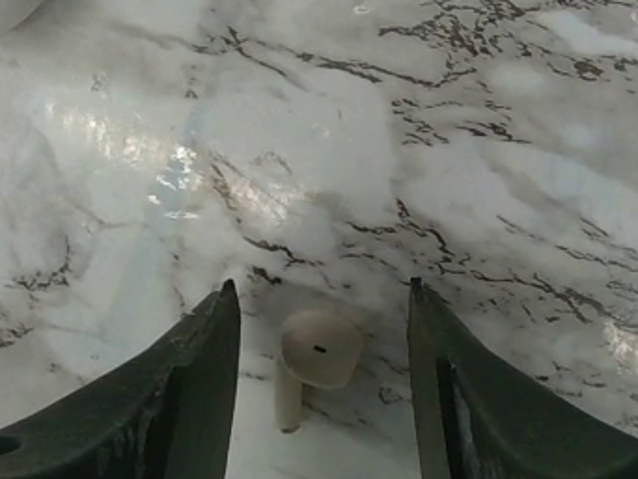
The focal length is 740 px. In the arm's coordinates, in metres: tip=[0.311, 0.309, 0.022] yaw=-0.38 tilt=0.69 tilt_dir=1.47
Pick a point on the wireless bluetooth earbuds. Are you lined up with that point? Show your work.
Wireless bluetooth earbuds: pixel (312, 358)
Where the gripper would land if it went straight down: (331, 299)
Offset right in the image ≈ -0.005 m
Offset up in the image ≈ -0.013 m
Image right, in the arm's axes = (cos(yaw), sin(yaw)) = (cos(-0.38), sin(-0.38)) = (0.929, -0.371)
Image up, in the arm's axes = (-sin(yaw), cos(yaw)) = (0.371, 0.929)
Move = offset right × image right + offset up × image up = -0.005 × (0.929, -0.371) + (-0.013) × (0.371, 0.929) = (-0.009, -0.010) m
Goal = tip + move = (0.311, 0.309) + (-0.009, -0.010) = (0.302, 0.299) m
Length of the move = √((-0.009)² + (-0.010)²) = 0.013 m
Lined up (within 0.02 m)? 0.013 < 0.02, so yes
